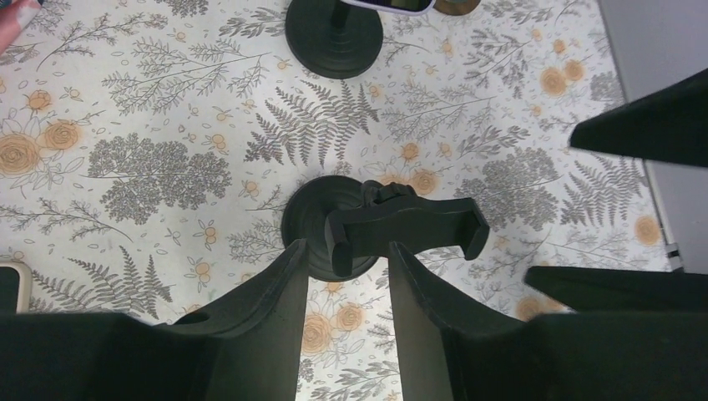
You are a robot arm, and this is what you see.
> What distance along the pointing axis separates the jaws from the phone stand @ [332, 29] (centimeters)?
32.1
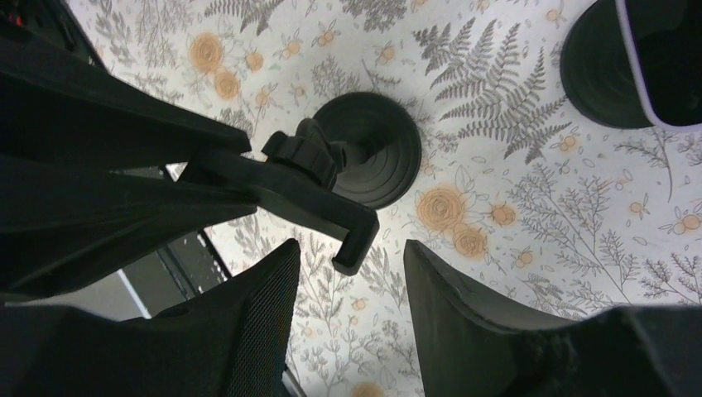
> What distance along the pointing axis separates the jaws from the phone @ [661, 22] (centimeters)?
19.2
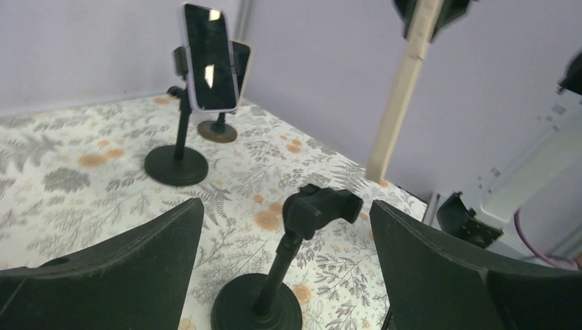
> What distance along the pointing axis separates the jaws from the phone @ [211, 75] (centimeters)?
29.3
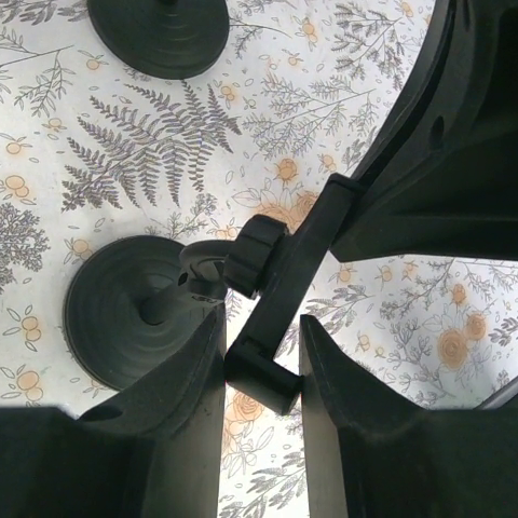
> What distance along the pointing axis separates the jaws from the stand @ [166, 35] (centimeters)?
28.4
